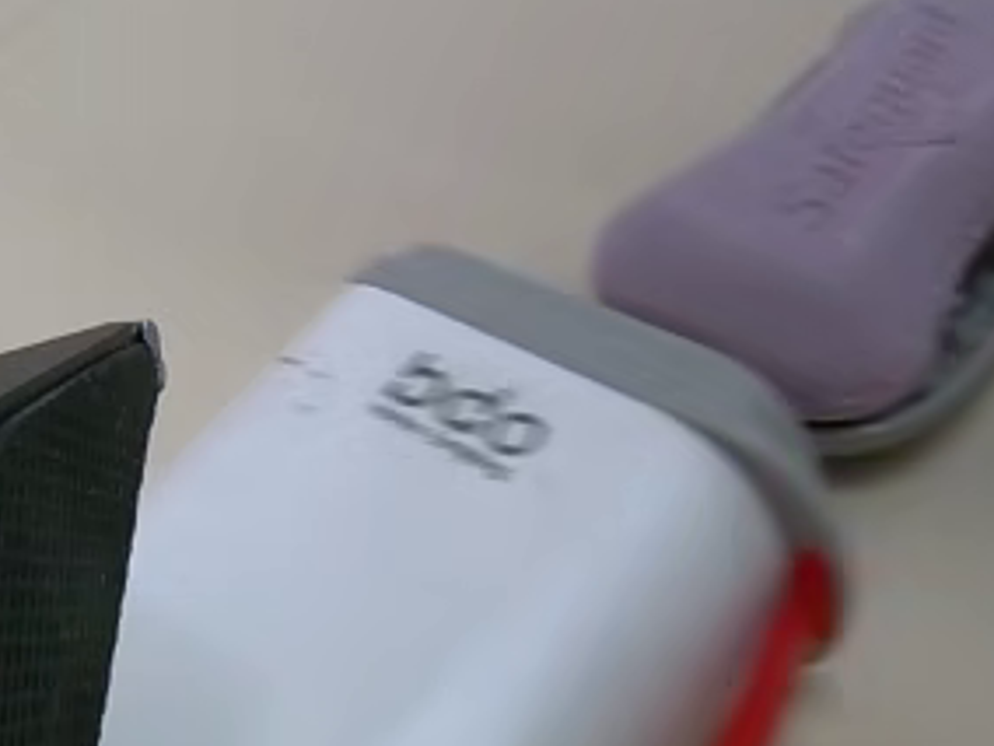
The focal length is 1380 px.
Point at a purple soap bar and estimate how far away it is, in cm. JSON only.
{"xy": [813, 250], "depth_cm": 16.3}
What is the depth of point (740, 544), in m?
0.134
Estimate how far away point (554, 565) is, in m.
0.126
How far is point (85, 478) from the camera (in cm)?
8.4
